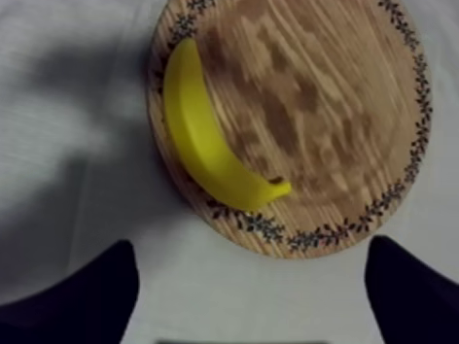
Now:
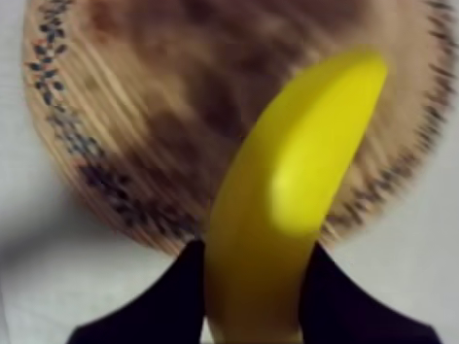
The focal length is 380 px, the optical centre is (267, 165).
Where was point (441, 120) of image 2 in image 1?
[421, 161]
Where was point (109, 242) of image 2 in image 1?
[188, 233]
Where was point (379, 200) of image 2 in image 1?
[380, 215]
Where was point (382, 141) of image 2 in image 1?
[384, 172]
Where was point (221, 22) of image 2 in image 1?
[296, 74]
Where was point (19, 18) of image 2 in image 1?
[148, 32]
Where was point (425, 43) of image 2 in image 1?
[414, 107]
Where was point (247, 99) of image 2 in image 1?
[306, 132]
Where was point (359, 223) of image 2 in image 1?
[367, 230]
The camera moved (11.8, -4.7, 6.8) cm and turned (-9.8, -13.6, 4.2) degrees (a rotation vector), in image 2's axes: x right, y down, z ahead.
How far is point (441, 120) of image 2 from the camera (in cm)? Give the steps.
Match in image 1: (421, 161)
Lens distortion: too large to triangulate
Depth by eye ~ 26.2 cm
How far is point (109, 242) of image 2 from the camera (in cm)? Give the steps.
Match in image 1: (188, 233)
Lens distortion: too large to triangulate
Depth by eye ~ 23.8 cm
